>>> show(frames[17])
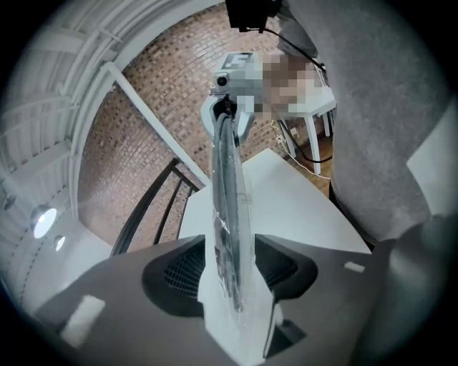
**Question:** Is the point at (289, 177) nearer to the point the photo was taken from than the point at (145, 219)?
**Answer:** yes

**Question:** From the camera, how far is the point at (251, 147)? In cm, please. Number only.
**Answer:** 138.9

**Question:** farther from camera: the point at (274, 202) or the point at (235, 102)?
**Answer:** point at (274, 202)

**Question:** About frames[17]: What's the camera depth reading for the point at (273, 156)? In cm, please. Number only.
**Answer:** 49.7

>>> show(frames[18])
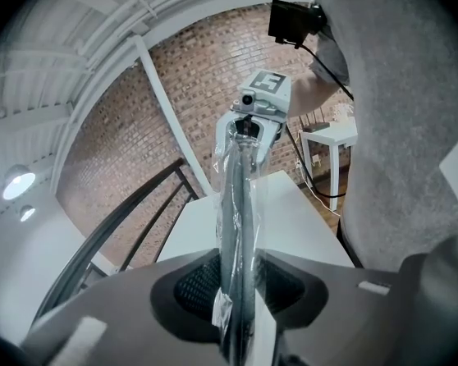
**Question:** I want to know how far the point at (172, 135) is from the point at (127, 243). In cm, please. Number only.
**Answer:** 308.2

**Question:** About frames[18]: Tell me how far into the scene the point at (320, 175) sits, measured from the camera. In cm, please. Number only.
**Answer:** 141.5

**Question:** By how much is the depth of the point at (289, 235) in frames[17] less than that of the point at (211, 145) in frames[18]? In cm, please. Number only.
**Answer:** 114.0

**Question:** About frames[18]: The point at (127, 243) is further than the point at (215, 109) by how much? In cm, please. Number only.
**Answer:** 126.6

